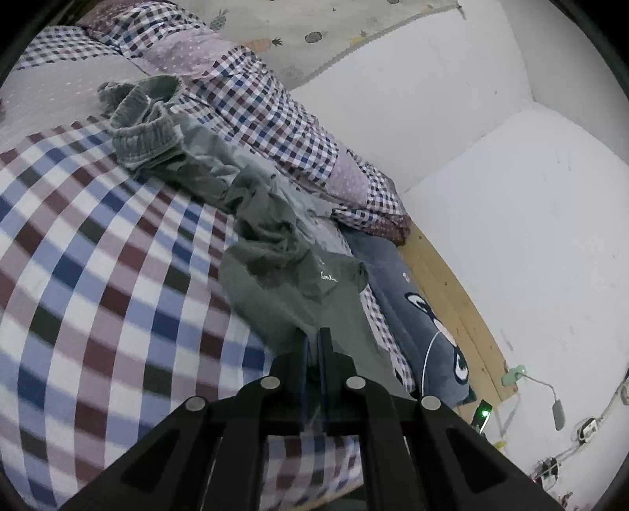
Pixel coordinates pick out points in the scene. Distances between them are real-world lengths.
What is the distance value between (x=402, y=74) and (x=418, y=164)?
66.5cm

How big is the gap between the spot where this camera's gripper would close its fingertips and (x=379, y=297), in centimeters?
88.3

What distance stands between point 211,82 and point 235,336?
0.767 metres

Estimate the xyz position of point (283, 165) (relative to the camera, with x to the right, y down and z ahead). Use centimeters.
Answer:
(-9.9, -40.2, 84.2)

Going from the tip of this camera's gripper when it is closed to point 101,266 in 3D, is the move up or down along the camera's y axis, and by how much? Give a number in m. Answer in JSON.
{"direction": "up", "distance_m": 0.040}

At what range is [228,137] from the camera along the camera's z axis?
0.624m

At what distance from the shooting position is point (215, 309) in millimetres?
228

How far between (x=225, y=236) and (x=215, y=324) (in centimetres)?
17.0

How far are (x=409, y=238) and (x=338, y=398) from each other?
1.458 metres

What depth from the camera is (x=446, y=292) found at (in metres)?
1.101

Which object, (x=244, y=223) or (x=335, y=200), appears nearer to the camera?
(x=244, y=223)

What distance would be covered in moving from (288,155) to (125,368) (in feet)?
2.810

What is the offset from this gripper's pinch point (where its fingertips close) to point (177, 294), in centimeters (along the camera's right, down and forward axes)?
(-12.2, -1.5, 7.0)

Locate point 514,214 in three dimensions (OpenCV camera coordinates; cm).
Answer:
(121.1, -34.8, 102.8)

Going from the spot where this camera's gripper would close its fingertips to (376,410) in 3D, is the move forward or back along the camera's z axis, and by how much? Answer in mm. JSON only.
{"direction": "back", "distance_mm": 68}

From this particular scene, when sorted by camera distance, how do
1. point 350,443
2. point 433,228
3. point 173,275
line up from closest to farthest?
point 173,275, point 350,443, point 433,228

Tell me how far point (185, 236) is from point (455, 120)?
1840mm

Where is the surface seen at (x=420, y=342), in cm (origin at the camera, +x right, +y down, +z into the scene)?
(38.6, 24.4, 76.7)

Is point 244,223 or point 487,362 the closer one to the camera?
point 244,223

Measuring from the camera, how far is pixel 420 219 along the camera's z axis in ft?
4.782

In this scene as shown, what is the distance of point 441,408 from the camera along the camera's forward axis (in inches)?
2.40

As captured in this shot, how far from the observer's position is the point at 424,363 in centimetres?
70.5

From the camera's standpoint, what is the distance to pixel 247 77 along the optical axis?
604 mm

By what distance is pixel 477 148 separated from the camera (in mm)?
1343

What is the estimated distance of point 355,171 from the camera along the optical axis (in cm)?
101.9

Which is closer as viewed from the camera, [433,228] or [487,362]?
[487,362]

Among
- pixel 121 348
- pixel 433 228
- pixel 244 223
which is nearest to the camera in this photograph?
pixel 121 348
